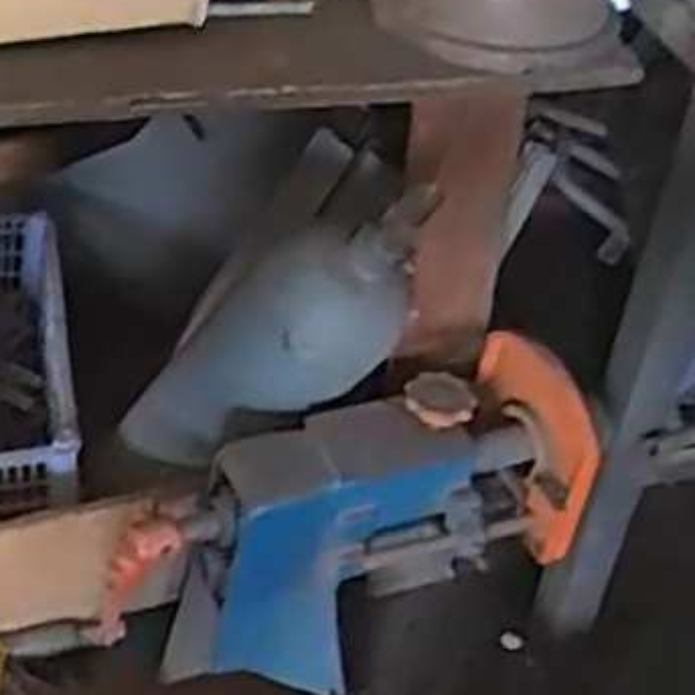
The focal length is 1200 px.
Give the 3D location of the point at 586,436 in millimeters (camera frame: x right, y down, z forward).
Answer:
(227, 84, 1173)

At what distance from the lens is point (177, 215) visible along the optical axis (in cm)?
171.0

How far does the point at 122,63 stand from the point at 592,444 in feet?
1.836

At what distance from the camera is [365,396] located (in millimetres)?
1180

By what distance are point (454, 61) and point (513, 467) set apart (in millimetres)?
430

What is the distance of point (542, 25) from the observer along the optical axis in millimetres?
982

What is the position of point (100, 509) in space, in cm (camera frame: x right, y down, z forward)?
(-25.9, 17.0, 126.2)

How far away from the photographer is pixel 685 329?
1.167 meters

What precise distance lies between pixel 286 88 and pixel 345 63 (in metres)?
0.052

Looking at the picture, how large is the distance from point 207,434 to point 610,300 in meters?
0.612

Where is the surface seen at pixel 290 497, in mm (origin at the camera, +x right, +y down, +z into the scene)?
(-51, 133, 1081)

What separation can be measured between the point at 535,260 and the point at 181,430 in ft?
1.894

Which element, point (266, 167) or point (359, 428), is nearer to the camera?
point (359, 428)

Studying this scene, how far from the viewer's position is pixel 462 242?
1159mm

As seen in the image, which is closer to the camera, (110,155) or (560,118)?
(560,118)

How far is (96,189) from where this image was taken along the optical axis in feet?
5.771

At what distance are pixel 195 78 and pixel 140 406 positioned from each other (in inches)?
18.79

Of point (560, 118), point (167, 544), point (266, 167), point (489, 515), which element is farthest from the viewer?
point (266, 167)

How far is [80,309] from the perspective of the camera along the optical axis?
1.799 meters

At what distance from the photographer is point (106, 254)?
177.7 centimetres

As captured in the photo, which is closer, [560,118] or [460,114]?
[460,114]

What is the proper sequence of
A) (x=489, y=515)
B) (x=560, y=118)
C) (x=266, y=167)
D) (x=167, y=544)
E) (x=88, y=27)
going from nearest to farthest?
(x=88, y=27)
(x=167, y=544)
(x=489, y=515)
(x=560, y=118)
(x=266, y=167)

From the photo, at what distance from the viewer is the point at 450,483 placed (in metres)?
1.152
